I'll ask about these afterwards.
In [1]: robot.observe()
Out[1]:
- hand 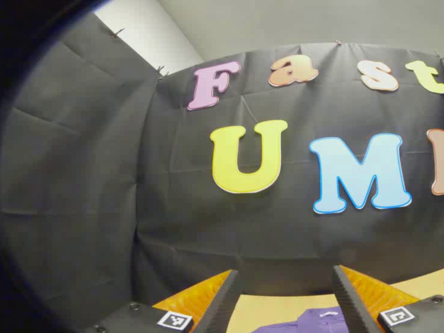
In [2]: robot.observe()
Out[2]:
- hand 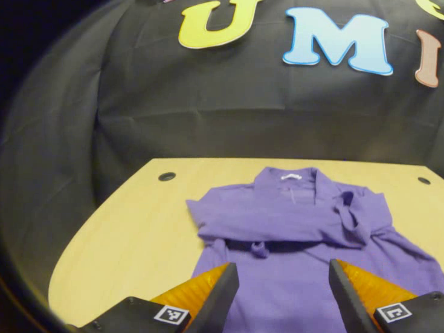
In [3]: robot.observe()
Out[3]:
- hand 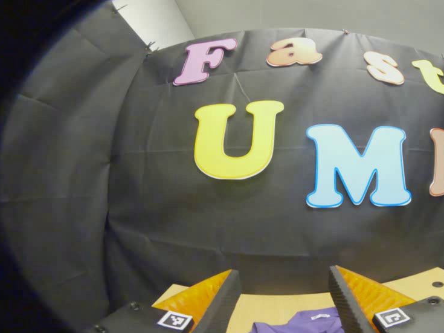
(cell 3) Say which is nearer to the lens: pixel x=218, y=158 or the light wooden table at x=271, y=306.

the light wooden table at x=271, y=306

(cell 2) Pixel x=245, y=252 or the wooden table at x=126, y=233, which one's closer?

pixel x=245, y=252

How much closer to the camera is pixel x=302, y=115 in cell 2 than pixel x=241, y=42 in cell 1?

175.3 centimetres

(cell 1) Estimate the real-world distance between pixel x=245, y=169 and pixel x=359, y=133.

about 51.4 centimetres

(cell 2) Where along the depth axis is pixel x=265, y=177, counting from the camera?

about 53.2 centimetres

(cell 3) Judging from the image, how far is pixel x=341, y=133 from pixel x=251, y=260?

about 61.0 centimetres

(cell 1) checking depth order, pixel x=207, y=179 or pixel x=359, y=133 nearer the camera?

pixel x=359, y=133

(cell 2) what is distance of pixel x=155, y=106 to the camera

about 77.3 centimetres

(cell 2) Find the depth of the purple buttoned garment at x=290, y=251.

about 27.3 centimetres

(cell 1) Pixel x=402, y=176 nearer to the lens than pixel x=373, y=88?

yes

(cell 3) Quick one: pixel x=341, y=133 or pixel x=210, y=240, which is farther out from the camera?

pixel x=210, y=240

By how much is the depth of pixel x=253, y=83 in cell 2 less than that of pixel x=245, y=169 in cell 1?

21.7 centimetres

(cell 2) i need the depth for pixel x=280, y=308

about 18.1 centimetres

